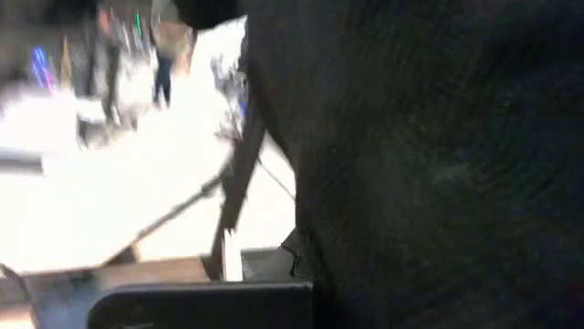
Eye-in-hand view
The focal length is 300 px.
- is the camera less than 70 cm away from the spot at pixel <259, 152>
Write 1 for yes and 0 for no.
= 1
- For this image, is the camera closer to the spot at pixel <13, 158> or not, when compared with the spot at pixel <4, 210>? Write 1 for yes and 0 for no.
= 0
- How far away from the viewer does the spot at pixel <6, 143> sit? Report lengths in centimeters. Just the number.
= 70.3
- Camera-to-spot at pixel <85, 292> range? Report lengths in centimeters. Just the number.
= 42.7
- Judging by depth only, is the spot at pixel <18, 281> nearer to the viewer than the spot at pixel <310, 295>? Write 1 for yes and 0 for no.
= 0
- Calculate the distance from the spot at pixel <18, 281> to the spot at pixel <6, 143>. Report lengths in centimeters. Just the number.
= 45.9
